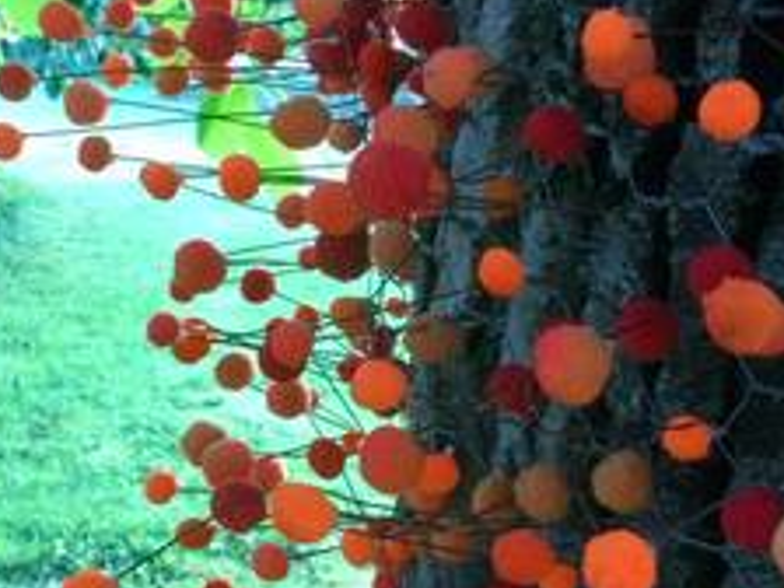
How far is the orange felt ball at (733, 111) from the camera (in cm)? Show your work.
Edges: (697, 111), (763, 111)
Real size ≈ 2.0 cm
Apparent size = 763 - 697 = 66 px
Focal length ≈ 1600 px
Depth = focal length · real size / apparent size = 1600 · 2.0 / 66 = 48.5 cm
